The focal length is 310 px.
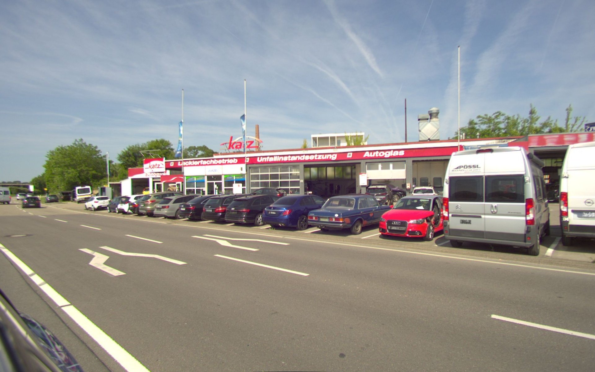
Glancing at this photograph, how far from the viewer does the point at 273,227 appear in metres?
13.2

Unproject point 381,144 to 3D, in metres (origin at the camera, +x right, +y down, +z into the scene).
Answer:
(9.19, -4.06, 32.00)

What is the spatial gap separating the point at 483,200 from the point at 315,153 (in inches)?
823

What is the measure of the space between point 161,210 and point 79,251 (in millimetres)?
11635

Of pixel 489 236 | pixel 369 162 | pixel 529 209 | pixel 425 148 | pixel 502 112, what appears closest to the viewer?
pixel 529 209

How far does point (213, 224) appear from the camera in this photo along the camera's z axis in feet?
48.8

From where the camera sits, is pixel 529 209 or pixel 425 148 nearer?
pixel 529 209

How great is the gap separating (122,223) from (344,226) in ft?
41.1

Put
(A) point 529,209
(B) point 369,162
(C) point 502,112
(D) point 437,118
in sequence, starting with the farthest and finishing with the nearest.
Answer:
1. (C) point 502,112
2. (D) point 437,118
3. (B) point 369,162
4. (A) point 529,209

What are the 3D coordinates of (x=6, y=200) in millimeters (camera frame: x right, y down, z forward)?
(-43886, 2316, 47358)

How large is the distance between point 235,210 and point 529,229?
36.3 feet

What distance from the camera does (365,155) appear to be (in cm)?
2677

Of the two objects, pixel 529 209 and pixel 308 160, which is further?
pixel 308 160

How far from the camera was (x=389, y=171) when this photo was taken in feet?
86.5

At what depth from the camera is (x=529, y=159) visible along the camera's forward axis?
285 inches

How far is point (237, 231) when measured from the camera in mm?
12630

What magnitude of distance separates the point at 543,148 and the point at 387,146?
41.6 ft

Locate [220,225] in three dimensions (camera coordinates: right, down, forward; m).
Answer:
(-3.42, 1.84, 14.57)

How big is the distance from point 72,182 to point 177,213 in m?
62.2

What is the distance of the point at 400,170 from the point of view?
2610 cm

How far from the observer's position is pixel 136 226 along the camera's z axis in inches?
583

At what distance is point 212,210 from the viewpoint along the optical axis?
1584 cm
